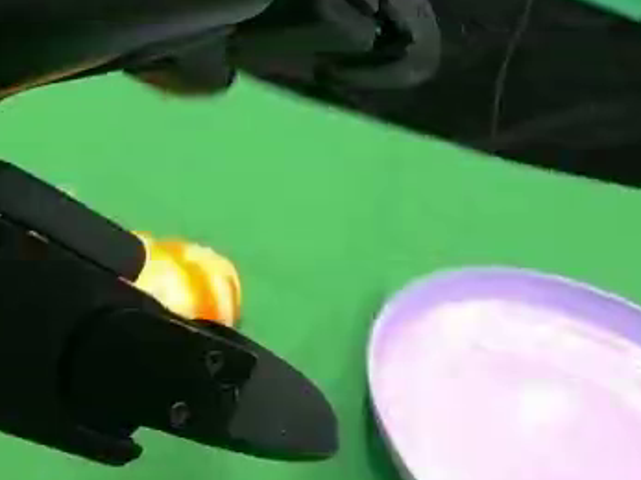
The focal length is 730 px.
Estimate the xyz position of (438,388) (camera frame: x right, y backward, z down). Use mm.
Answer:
(52, -330, 66)

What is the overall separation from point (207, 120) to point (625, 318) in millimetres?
298

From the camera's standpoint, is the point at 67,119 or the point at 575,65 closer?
the point at 67,119

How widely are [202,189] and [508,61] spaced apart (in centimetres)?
65.3

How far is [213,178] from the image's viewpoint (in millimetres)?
446

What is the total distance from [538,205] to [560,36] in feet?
1.67

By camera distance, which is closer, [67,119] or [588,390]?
[588,390]

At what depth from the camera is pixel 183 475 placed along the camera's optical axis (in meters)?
0.27

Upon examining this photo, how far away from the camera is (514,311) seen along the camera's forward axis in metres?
0.38

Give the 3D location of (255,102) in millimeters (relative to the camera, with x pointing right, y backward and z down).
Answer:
(-50, -555, -106)

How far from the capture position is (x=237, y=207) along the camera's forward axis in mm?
425

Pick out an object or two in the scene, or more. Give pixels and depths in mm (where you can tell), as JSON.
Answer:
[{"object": "bread", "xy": [183, 277]}, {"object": "plate", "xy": [617, 444], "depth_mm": 329}]

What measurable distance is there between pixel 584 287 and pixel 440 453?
5.35 inches

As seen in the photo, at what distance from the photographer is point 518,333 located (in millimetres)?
374

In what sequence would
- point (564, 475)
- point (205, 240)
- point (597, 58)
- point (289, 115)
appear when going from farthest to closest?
point (597, 58)
point (289, 115)
point (205, 240)
point (564, 475)

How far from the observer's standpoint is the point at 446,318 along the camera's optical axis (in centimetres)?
36.3

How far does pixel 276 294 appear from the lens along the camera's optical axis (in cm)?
36.7

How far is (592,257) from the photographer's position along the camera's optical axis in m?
0.47
